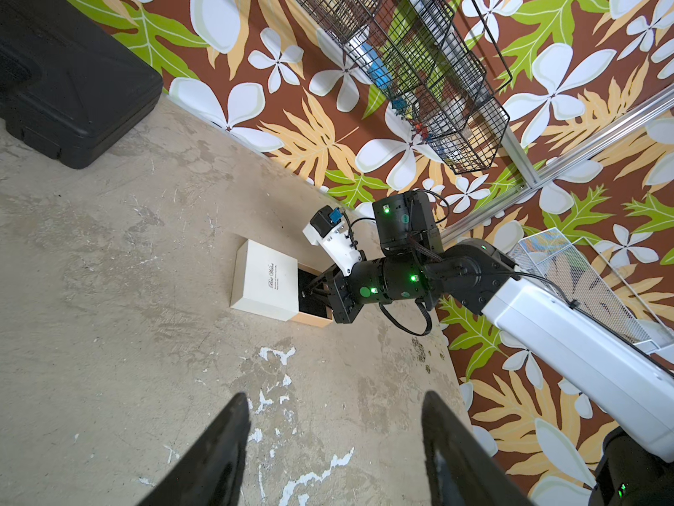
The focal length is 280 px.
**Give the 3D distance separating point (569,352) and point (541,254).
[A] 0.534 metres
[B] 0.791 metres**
[A] 0.534 metres

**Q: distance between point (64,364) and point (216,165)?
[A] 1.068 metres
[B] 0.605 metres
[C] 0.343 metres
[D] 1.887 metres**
[C] 0.343 metres

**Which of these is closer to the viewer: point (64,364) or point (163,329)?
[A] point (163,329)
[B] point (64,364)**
[B] point (64,364)

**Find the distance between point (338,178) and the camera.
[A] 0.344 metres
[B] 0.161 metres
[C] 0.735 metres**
[C] 0.735 metres

